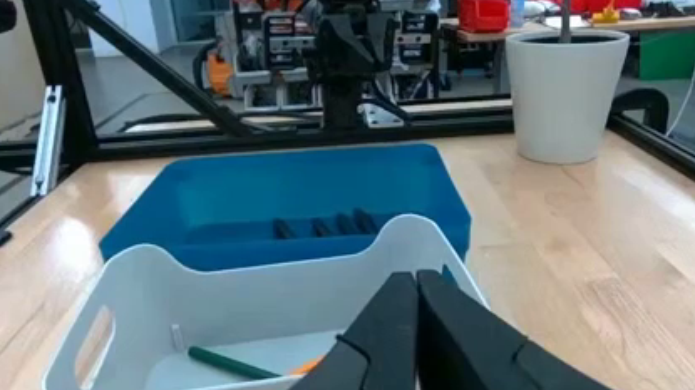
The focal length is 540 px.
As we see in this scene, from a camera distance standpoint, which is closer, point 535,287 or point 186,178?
point 535,287

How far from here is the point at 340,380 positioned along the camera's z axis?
0.062 m

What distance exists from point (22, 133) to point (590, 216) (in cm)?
422.6

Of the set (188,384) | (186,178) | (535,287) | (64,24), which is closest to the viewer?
(188,384)

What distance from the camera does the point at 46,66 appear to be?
69.1cm

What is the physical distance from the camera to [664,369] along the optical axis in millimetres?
311

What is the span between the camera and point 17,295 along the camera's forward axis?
435mm

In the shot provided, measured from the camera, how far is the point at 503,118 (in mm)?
743

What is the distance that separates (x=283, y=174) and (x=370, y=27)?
17.0 centimetres

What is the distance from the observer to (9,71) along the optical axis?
377.1 centimetres

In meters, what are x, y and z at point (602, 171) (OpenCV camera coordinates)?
(0.281, -0.026, 0.590)

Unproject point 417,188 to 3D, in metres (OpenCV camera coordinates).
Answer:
(0.069, -0.006, 0.526)

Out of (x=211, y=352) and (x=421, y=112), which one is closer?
(x=211, y=352)

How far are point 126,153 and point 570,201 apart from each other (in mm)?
567

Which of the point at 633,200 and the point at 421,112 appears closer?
the point at 633,200

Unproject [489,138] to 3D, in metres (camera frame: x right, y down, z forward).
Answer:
(0.191, -0.076, 0.721)

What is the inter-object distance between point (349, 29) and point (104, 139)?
430 mm

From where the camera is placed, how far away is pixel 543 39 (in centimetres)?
65.4

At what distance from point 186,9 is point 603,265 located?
217.84 inches

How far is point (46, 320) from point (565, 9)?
23.34 inches

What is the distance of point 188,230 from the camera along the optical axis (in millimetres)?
516

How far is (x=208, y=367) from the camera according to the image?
13.33 inches

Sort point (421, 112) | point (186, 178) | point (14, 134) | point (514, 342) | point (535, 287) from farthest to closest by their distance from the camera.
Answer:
point (14, 134) → point (421, 112) → point (186, 178) → point (535, 287) → point (514, 342)
